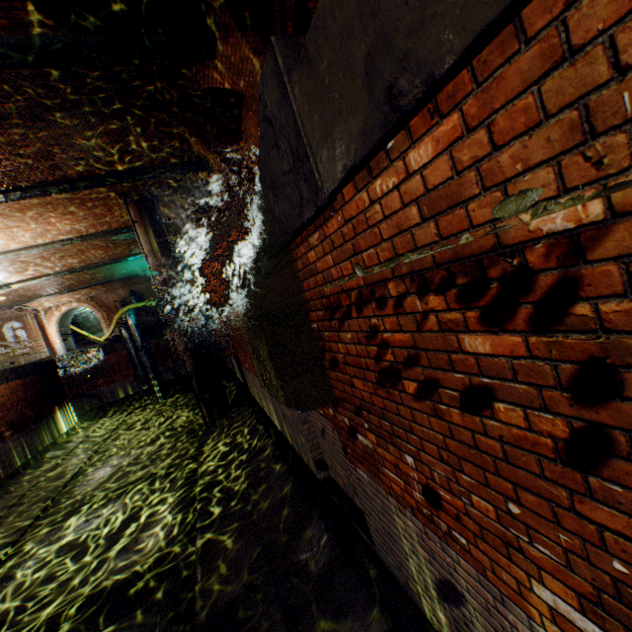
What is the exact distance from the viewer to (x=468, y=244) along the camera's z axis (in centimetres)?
118

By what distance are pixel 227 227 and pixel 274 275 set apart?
1272cm

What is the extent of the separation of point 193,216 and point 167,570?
14186mm

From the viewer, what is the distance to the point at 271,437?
8.39 metres

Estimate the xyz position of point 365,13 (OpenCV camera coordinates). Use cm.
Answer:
(19, -113, 117)

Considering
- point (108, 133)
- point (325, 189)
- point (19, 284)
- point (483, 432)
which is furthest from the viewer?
point (19, 284)

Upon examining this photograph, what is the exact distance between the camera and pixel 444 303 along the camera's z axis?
138cm

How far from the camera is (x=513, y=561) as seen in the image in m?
1.53

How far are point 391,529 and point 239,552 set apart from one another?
3.78 m

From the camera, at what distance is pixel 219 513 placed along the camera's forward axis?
6.77 m

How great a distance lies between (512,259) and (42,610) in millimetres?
9681

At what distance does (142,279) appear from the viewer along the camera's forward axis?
27.5 metres

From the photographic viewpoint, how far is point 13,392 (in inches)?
586

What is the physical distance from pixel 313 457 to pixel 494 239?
16.7 feet

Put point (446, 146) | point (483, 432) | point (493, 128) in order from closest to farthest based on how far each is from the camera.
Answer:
1. point (493, 128)
2. point (446, 146)
3. point (483, 432)

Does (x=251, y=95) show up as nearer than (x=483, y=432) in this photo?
No

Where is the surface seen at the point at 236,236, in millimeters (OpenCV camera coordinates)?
(-4041, -4041, 16062)

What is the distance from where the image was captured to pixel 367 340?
2150 mm

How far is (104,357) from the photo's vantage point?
81.4 ft

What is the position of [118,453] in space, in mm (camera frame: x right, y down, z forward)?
(-8684, 6072, 13930)

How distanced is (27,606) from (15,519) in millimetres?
5199

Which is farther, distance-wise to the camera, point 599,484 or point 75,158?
point 75,158
